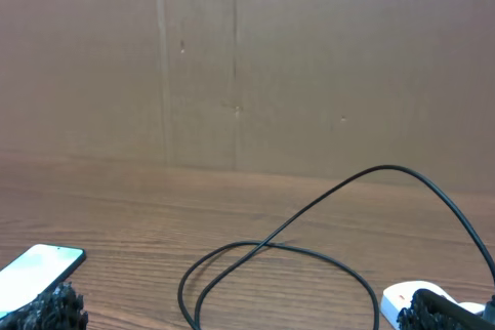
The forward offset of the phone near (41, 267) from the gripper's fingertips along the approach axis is 232 mm.
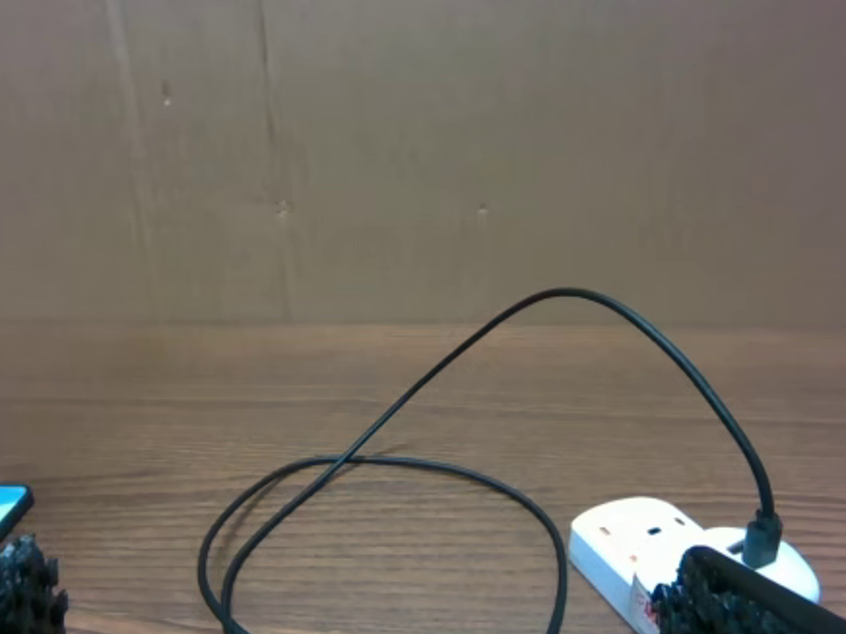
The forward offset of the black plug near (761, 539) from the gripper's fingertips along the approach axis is 125 mm.
